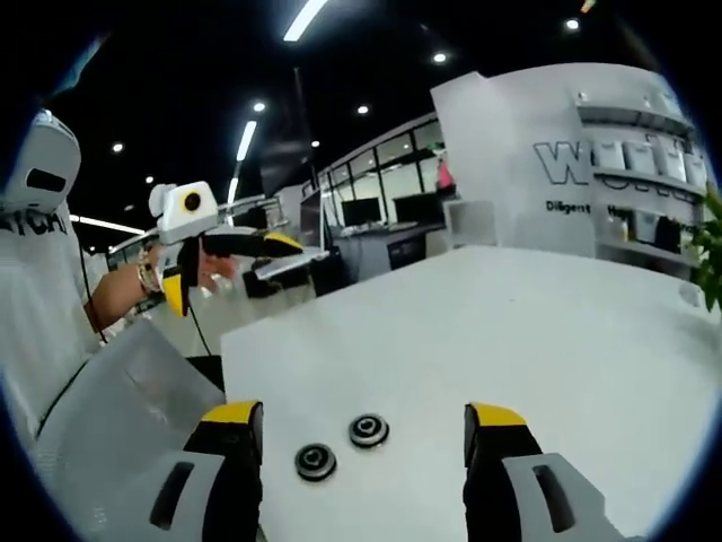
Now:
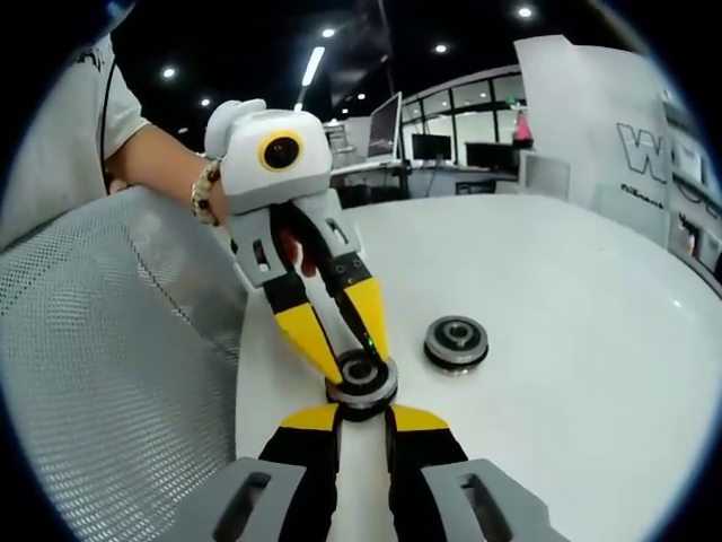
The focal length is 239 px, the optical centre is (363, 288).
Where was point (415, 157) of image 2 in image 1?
[347, 225]
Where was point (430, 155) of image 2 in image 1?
[360, 220]
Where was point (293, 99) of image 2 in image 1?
[230, 175]
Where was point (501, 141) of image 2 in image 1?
[426, 191]
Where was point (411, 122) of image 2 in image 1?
[340, 185]
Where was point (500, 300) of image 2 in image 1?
[405, 389]
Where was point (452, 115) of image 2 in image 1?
[379, 172]
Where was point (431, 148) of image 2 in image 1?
[360, 213]
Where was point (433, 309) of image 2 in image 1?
[356, 407]
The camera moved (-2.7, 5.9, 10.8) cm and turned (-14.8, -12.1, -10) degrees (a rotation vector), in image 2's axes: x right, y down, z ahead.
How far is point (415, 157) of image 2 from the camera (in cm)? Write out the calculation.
Same point in image 1: (347, 225)
Lens distortion: too large to triangulate
Depth by eye ≈ 243.0 cm
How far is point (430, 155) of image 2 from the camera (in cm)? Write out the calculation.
Same point in image 1: (360, 220)
Lens distortion: too large to triangulate
Depth by eye ≈ 240.4 cm
